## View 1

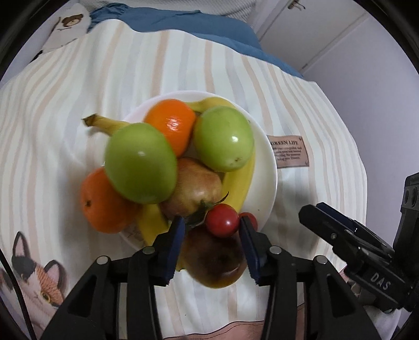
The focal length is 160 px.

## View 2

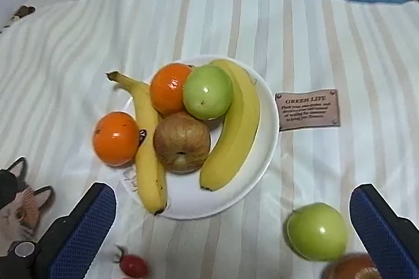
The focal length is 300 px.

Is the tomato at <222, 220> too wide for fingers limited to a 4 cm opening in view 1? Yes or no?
No.
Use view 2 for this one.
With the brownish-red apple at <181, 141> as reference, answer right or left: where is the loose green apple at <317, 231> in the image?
right
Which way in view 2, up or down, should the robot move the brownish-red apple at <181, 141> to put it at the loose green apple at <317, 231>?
down
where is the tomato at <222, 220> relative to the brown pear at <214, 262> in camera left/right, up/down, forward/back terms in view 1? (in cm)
0.4 to the right, 3.3 up and 0.2 back
